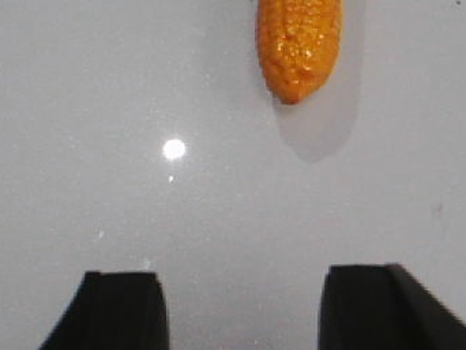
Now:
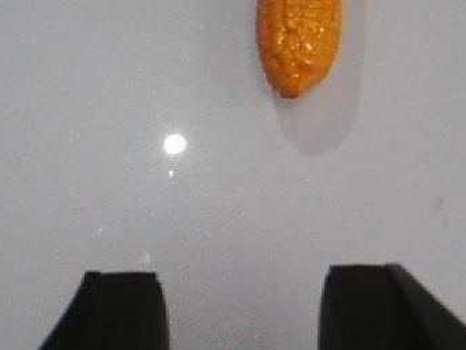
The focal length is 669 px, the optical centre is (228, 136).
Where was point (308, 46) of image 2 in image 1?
[308, 53]
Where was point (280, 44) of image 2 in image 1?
[279, 50]
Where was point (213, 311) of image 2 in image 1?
[213, 316]
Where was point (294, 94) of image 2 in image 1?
[294, 100]
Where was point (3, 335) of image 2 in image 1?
[4, 341]
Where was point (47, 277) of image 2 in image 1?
[47, 282]
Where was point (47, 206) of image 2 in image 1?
[47, 212]
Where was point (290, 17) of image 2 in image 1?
[290, 23]
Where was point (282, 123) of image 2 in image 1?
[282, 129]
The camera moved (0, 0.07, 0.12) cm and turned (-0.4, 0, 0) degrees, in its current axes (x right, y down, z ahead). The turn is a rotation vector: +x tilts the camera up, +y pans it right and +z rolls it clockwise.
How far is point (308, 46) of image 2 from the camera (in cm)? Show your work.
Match in image 1: (308, 53)
Lens distortion: small
With the camera's turn undone = (308, 53) rotated by (0.4, 0, 0) degrees = (308, 48)
Parallax in y = 48 - 46 = 2 px, too small to triangulate
Depth by eye ≈ 29.2 cm
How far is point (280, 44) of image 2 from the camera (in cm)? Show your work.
Match in image 1: (279, 50)
Lens distortion: small
With the camera's turn undone = (279, 50) rotated by (0.4, 0, 0) degrees = (279, 45)
Parallax in x = 279 - 280 = -1 px, too small to triangulate
Depth by eye ≈ 29.4 cm
